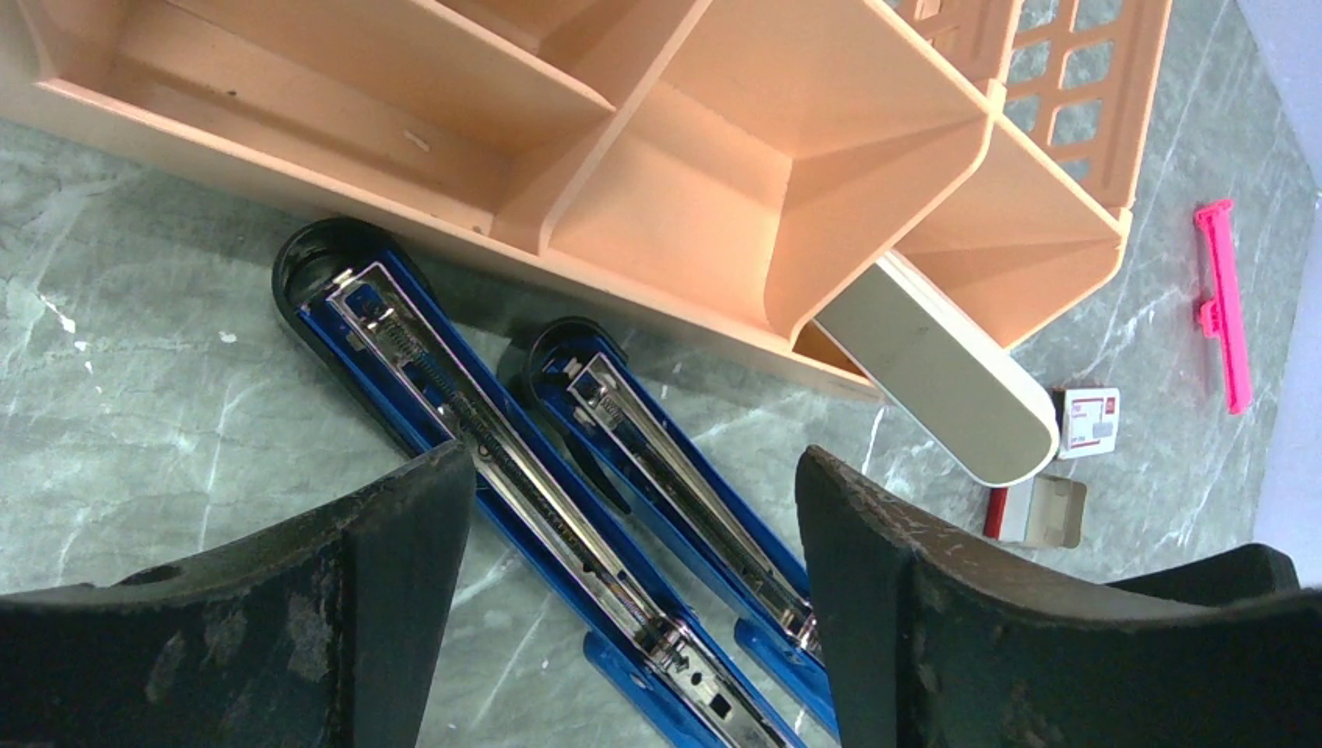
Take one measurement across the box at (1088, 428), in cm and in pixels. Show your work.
Actual size ~ 3.9 cm
Opposite edges: (1088, 388), (1088, 455)
Size in the image = 455 - 388 = 67 px
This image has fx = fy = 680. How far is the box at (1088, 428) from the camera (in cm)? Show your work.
Distance from the camera = focal length * actual size / size in the image = 680 * 3.9 / 67 = 39.6 cm
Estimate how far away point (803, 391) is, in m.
0.26
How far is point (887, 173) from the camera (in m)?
0.17
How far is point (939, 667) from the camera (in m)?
0.07
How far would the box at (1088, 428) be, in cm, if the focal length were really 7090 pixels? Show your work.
Distance from the camera = focal length * actual size / size in the image = 7090 * 3.9 / 67 = 412.7 cm
